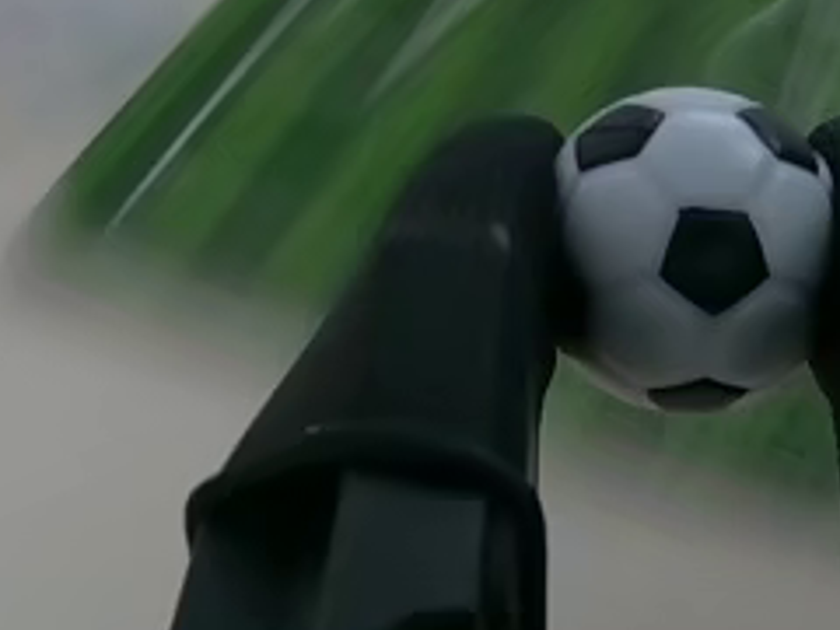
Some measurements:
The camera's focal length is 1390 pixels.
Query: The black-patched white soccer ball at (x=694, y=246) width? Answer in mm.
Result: 16 mm
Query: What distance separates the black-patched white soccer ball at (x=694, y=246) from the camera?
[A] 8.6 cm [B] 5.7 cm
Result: [A] 8.6 cm
